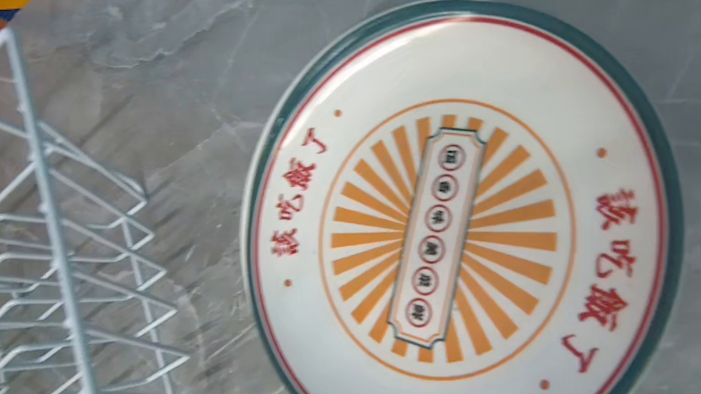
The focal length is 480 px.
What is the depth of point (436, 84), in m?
0.22
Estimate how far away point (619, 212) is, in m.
0.17
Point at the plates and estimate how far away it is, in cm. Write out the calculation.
Position in the image: (461, 241)
Opposite edges: (243, 238), (681, 238)
Size in the image = 681 - 243 = 438 px
True size: about 18.6 cm
Distance from the camera = focal length * true size / size in the image = 480 * 18.6 / 438 = 20.4 cm
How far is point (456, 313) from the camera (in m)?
0.20
